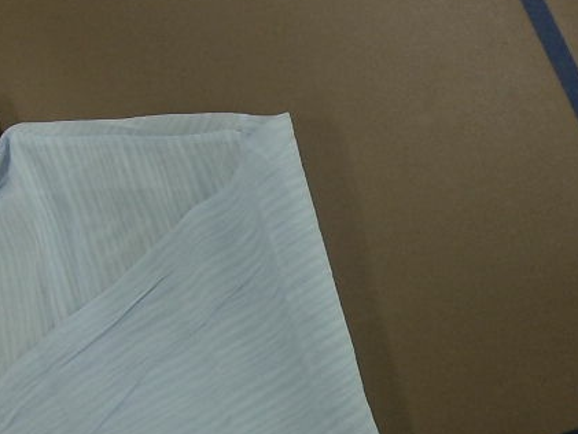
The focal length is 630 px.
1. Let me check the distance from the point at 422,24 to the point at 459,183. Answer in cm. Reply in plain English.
approx 8.8 cm
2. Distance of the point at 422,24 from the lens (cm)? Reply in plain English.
That's 32.9 cm.
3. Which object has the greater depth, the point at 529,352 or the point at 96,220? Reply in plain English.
Farther: the point at 96,220
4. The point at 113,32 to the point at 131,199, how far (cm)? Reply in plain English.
Best guess: 10.6 cm.
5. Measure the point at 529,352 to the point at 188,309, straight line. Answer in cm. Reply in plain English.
Somewhere around 16.8 cm.
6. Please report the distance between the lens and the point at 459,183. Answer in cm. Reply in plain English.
Its depth is about 30.3 cm.
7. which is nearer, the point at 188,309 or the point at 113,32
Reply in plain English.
The point at 188,309, by the look of it.
